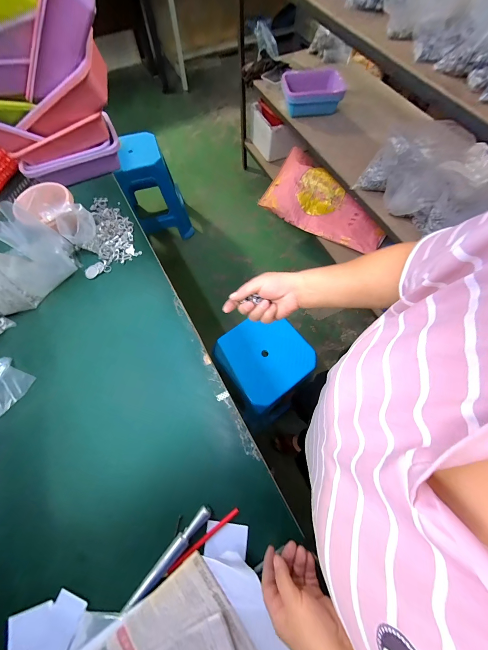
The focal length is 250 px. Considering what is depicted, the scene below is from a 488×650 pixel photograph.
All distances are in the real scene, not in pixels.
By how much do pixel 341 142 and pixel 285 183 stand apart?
352 millimetres

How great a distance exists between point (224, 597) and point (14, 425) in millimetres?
550

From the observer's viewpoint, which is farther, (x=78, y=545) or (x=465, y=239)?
(x=78, y=545)

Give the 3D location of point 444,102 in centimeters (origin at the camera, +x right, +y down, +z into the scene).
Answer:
(46.6, -51.7, 57.7)

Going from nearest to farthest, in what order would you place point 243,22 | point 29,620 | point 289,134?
point 29,620, point 289,134, point 243,22

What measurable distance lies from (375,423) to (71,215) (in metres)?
0.848

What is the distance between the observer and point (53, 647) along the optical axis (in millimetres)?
412

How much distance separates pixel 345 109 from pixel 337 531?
1.442 meters

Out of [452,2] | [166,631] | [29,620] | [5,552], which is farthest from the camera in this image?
[452,2]

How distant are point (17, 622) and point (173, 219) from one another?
1.636m

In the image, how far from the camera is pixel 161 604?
36.1cm

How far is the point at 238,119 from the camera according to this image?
6.608 ft

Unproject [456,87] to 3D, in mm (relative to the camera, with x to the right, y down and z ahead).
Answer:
(477, -533, 556)

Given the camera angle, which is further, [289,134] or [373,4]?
[289,134]

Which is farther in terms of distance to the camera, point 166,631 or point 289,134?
point 289,134

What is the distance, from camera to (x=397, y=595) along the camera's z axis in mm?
152

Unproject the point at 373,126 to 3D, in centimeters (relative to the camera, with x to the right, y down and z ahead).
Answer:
(56.0, -85.5, 106.8)

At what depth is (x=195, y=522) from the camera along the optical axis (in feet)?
1.515

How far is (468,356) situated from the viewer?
0.526 feet

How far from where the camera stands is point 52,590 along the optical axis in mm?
442

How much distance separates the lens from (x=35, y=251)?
61.6 cm

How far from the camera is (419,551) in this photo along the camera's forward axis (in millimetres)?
152

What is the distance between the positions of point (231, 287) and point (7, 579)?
134.6 cm
